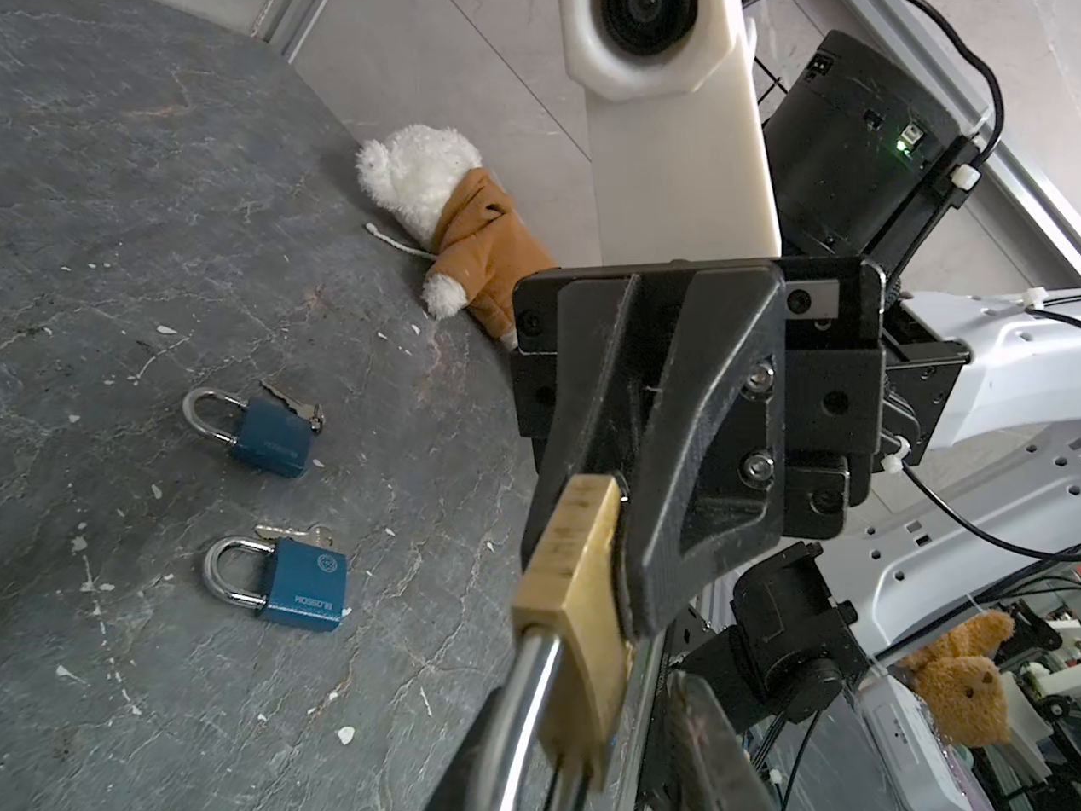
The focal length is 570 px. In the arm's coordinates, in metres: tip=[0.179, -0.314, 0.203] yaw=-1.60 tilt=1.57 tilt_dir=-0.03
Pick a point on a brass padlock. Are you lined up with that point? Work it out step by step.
Brass padlock: pixel (573, 613)
Where the gripper would land if lowered vertically: below the image
Offset right in the image ≈ -0.022 m
Offset up in the image ≈ -0.007 m, ignoring height (the point only appears above the landing spot because of the viewpoint)
Image right, in the arm's axes = (cos(yaw), sin(yaw)) = (cos(-1.60), sin(-1.60)) = (-0.029, -1.000)
Image up, in the arm's axes = (-sin(yaw), cos(yaw)) = (1.000, -0.029)
Move = offset right × image right + offset up × image up = -0.022 × (-0.029, -1.000) + (-0.007) × (1.000, -0.029) = (-0.006, 0.022) m
Target = tip + move = (0.179, -0.314) + (-0.006, 0.022) = (0.173, -0.292) m
Distance to move = √((-0.006)² + 0.022²) = 0.023 m
Lined up (within 0.02 m)? 0.023 ≥ 0.02, so no
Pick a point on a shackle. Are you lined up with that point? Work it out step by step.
Shackle: pixel (502, 755)
Where the gripper would land if lowered vertically: below the image
Offset right in the image ≈ -0.025 m
Offset up in the image ≈ -0.023 m, ignoring height (the point only appears above the landing spot because of the viewpoint)
Image right, in the arm's axes = (cos(yaw), sin(yaw)) = (cos(-1.60), sin(-1.60)) = (-0.029, -1.000)
Image up, in the arm's axes = (-sin(yaw), cos(yaw)) = (1.000, -0.029)
Move = offset right × image right + offset up × image up = -0.025 × (-0.029, -1.000) + (-0.023) × (1.000, -0.029) = (-0.022, 0.026) m
Target = tip + move = (0.179, -0.314) + (-0.022, 0.026) = (0.157, -0.288) m
Distance to move = √((-0.022)² + 0.026²) = 0.034 m
Lined up (within 0.02 m)? 0.034 ≥ 0.02, so no
